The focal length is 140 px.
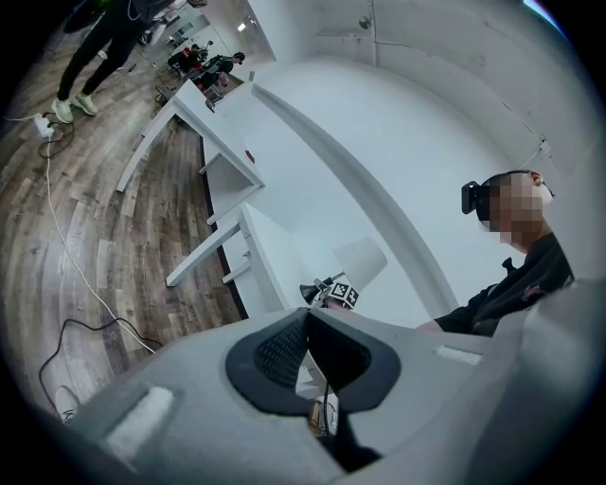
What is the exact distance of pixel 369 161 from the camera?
0.922m

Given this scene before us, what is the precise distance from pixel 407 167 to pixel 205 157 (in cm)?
246.0

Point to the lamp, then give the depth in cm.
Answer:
[362,266], 49.8 cm

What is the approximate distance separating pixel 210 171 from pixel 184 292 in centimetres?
154.9

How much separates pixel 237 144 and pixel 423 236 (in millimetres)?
1647

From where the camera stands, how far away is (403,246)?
2.888 feet

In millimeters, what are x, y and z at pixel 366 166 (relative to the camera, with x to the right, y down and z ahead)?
(445, -518, 917)

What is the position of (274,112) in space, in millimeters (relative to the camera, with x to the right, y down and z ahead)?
(-422, -1754, 1587)

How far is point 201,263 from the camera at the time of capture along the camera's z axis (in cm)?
100.8

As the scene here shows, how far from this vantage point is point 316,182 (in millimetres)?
1164

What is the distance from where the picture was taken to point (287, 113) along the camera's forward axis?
151.5cm

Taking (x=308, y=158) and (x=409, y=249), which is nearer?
(x=409, y=249)

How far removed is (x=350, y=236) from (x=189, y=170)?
1.982 meters

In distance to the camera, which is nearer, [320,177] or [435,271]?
[435,271]

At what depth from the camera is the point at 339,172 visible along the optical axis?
113.4 centimetres

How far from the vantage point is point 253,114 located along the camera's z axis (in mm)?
1702

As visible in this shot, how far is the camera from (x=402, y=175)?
2.751 ft

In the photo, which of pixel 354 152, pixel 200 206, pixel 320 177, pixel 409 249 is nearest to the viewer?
pixel 409 249
